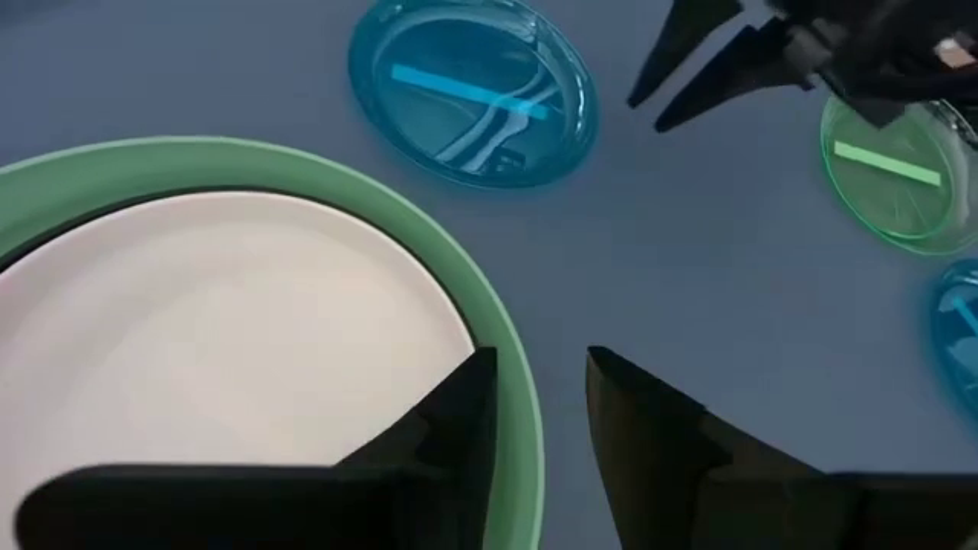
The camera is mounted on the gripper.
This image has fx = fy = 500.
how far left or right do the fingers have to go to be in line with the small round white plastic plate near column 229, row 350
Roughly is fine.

Left: 13 cm

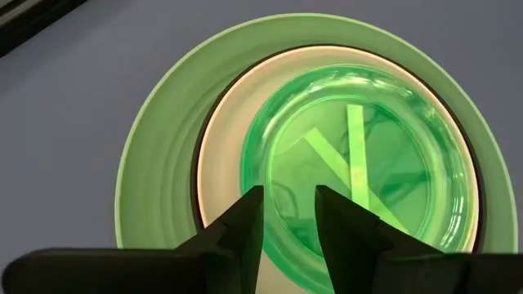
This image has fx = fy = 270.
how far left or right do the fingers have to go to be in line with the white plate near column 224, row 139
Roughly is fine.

Left: 4 cm

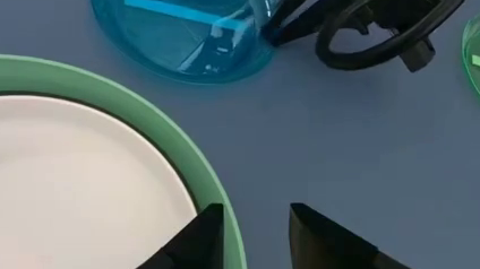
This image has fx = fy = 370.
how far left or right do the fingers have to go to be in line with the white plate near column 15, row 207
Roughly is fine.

Left: 13 cm

